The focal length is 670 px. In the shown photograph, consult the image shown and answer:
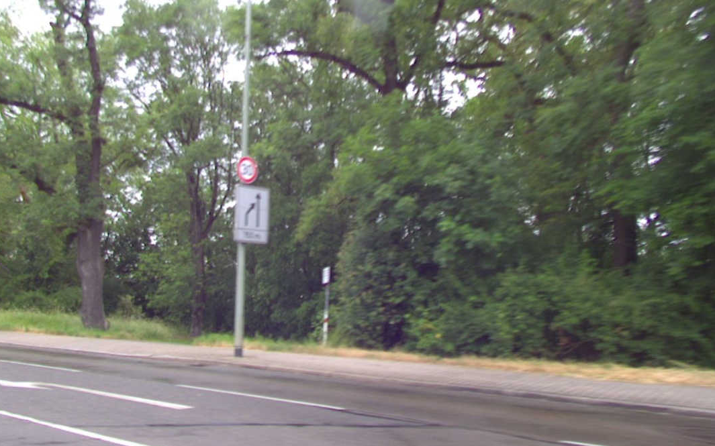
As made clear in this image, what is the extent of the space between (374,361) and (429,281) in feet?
9.39

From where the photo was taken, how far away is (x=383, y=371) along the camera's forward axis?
12380 millimetres

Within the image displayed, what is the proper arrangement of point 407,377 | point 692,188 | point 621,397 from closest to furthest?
1. point 621,397
2. point 407,377
3. point 692,188

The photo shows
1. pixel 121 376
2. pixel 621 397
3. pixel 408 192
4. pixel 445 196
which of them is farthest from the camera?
pixel 408 192

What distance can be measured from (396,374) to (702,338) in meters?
6.80

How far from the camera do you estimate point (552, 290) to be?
14.7 metres

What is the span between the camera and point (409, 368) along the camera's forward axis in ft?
41.8

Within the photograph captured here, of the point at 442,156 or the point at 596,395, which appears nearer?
the point at 596,395

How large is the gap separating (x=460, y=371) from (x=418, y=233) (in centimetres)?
484

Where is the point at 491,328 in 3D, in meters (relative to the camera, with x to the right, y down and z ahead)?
(2.79, 2.20, 14.63)

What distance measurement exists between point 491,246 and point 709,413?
20.8ft

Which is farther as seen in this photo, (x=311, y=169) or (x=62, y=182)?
(x=311, y=169)

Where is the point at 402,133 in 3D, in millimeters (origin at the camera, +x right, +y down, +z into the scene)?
(1062, -2166, 17284)

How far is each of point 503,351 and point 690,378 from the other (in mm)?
4401

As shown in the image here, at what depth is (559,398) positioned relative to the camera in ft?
32.9

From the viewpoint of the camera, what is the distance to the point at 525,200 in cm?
1620

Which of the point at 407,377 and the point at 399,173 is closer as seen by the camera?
the point at 407,377

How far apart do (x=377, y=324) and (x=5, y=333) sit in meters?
14.1

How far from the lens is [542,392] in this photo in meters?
10.4

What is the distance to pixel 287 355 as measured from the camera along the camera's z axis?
1491 centimetres

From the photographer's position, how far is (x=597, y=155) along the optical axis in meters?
16.7

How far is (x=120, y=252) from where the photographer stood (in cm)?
7373

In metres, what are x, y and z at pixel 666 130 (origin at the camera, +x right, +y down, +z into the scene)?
(5.13, -1.48, 12.28)
